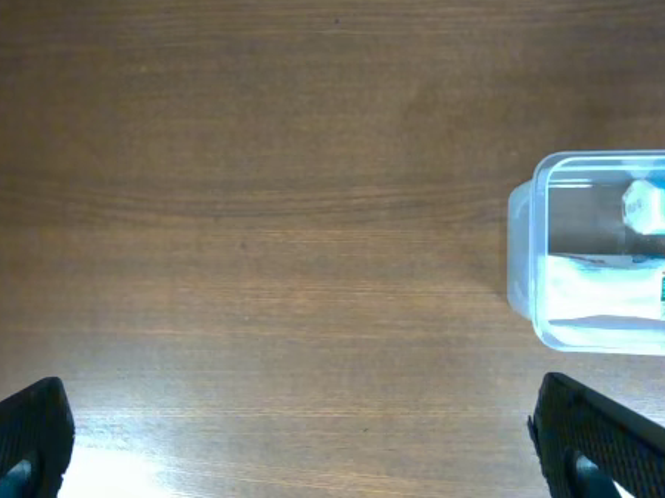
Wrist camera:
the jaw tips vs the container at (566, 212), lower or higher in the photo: lower
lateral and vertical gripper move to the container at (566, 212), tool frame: right: 8.8 inches, down: 3.7 inches
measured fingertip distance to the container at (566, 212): 15.4 inches
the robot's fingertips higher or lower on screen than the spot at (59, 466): higher
